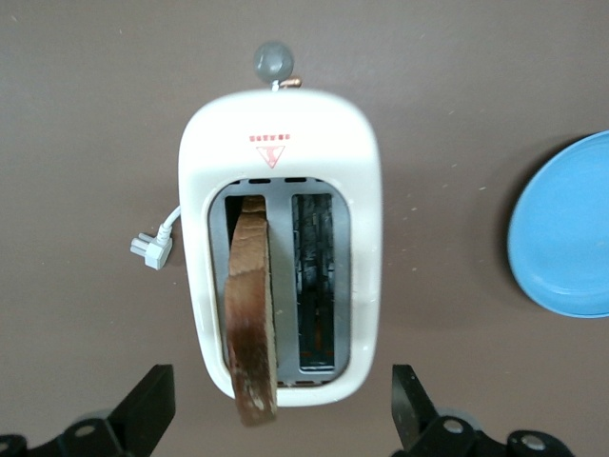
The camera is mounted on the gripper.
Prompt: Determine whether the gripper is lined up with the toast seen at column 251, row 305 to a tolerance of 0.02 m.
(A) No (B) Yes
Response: (A) No

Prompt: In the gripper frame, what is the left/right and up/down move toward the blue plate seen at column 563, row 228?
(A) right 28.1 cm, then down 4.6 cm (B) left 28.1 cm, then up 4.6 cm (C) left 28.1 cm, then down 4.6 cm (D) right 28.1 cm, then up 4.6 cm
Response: (D) right 28.1 cm, then up 4.6 cm

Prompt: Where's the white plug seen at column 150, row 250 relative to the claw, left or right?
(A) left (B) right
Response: (A) left

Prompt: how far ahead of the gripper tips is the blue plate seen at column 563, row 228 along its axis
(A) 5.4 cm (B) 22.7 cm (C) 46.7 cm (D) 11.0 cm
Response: (B) 22.7 cm

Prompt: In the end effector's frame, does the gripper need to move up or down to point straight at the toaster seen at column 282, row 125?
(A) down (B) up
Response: (B) up

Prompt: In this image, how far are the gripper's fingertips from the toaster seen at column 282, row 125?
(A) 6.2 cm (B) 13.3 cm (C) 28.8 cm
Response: (B) 13.3 cm

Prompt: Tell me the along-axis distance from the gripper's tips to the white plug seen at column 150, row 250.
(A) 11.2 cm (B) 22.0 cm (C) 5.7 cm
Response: (B) 22.0 cm

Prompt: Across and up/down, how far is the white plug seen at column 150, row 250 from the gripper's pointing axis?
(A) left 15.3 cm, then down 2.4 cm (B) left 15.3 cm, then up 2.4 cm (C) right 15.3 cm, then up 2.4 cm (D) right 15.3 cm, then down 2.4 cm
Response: (B) left 15.3 cm, then up 2.4 cm

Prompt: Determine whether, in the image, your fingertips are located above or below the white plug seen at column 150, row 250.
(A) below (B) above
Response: (A) below

